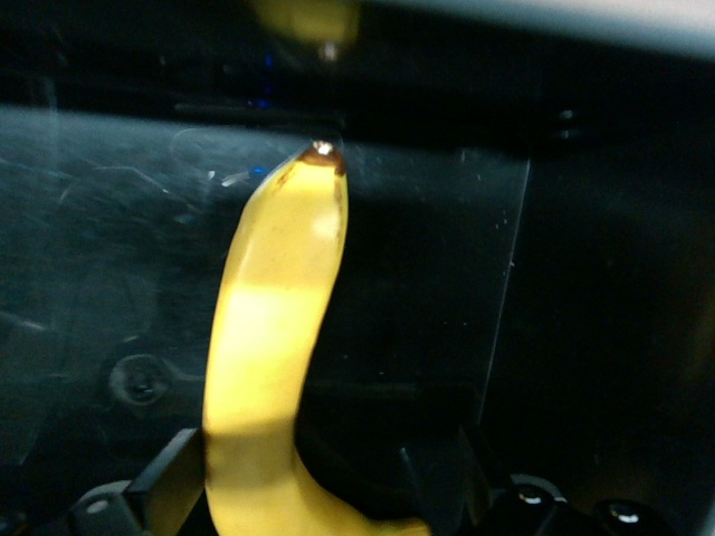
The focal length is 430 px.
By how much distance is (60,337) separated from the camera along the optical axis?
16.2 centimetres

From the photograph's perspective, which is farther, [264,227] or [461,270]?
[461,270]

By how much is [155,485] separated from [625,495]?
14.2cm

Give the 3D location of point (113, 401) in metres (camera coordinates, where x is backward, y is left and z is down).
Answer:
(-0.172, 0.099, 0.052)

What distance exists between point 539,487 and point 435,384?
93 mm

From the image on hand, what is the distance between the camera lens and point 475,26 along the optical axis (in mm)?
89

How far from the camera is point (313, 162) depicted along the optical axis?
139mm

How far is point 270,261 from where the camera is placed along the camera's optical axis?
13.8 centimetres

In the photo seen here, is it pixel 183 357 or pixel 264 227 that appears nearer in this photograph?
pixel 264 227

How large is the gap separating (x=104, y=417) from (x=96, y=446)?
1.4 centimetres

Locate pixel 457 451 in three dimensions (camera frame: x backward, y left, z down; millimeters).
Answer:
(-212, -47, 88)

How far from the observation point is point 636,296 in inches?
5.45

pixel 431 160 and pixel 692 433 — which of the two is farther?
pixel 431 160

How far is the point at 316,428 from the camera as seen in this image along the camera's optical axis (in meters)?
0.194

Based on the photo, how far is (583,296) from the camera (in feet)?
0.521

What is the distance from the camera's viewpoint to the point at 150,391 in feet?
0.571

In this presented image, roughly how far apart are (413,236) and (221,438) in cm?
10.5

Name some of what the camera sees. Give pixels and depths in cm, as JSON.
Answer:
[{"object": "long curved yellow banana", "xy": [274, 369], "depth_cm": 14.7}]
